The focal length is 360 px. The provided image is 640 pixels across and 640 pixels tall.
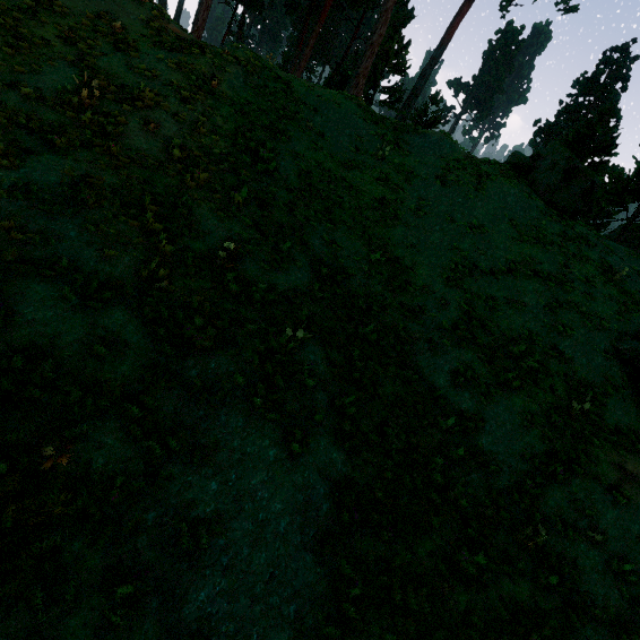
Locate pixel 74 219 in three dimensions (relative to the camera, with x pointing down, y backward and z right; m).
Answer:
(-2.21, -7.79, -5.41)

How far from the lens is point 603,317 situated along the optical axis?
1342cm

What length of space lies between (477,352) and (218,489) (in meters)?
8.86

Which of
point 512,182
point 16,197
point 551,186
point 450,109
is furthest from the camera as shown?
point 450,109

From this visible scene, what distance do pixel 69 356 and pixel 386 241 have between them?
11.0 m

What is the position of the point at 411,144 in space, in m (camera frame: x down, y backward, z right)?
(-8.55, -17.66, 4.39)

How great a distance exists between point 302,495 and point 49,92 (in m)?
12.7

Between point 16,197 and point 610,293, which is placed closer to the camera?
point 16,197

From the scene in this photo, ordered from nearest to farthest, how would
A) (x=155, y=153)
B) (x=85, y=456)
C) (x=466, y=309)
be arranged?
(x=85, y=456) < (x=155, y=153) < (x=466, y=309)

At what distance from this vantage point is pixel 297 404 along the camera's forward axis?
7.20 m

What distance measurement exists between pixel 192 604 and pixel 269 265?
24.0ft

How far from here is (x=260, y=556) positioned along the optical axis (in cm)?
561

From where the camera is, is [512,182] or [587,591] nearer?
[587,591]

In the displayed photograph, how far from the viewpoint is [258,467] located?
20.2 feet

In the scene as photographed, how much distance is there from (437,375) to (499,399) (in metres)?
1.91

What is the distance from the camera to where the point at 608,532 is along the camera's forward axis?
29.2 ft

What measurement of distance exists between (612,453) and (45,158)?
16.5m

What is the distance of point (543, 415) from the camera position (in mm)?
10810

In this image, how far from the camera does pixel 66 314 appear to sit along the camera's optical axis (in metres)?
6.37

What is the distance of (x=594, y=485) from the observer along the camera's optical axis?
9.55 meters

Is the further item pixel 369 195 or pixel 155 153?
pixel 369 195

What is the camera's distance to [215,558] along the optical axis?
17.7 ft

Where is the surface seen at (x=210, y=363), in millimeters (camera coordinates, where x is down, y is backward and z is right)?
(828, -6886, -2102)
